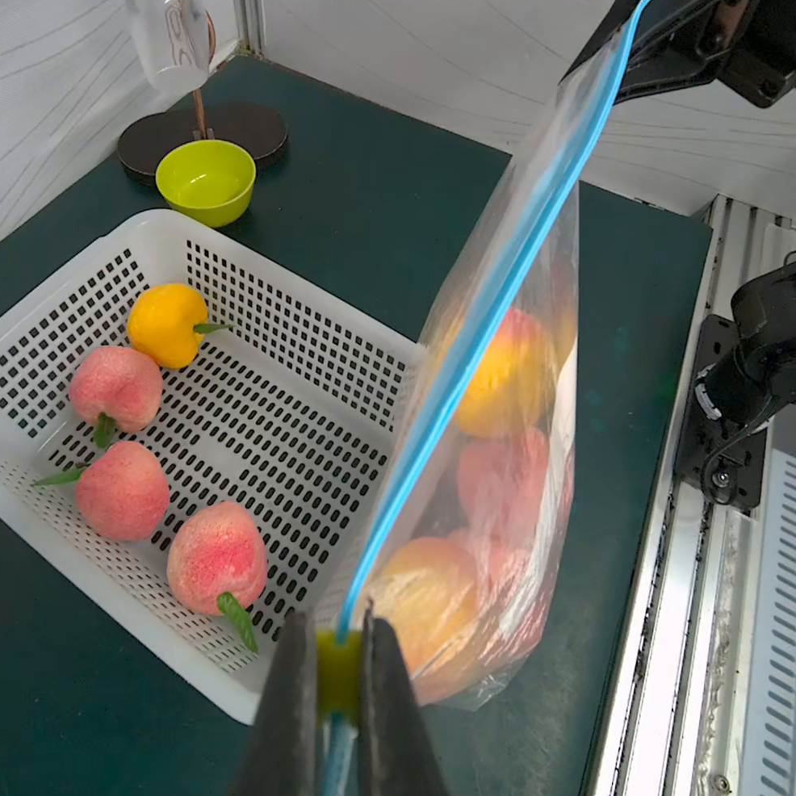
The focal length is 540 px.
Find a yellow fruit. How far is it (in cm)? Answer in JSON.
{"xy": [169, 324], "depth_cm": 48.7}
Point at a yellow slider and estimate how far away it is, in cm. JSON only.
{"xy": [336, 672], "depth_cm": 8.4}
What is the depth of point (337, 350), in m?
0.477
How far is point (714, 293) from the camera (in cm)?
61.5
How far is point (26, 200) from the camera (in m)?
0.656
